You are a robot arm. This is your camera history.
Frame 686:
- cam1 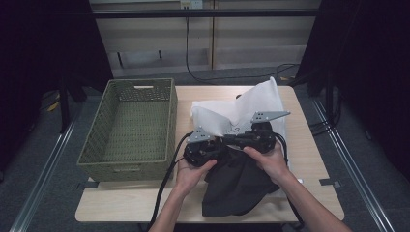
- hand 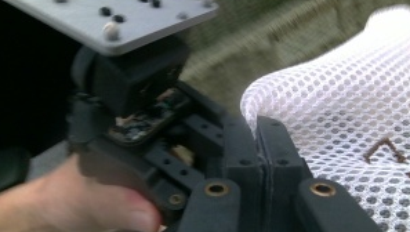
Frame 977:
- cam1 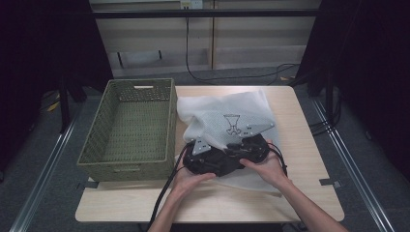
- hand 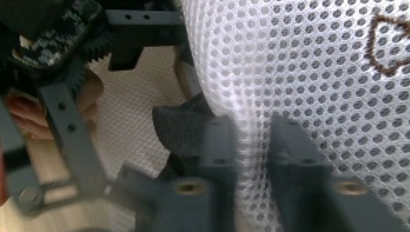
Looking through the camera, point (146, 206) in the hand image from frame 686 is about 15 cm away.
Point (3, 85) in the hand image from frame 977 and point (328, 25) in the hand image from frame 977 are 13 cm apart.
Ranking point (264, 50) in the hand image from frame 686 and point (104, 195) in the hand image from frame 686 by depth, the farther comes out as point (264, 50) in the hand image from frame 686.
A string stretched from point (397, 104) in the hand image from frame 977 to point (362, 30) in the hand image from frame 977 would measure 3 cm.
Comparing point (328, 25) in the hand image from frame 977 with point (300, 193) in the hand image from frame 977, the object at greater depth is point (328, 25) in the hand image from frame 977.
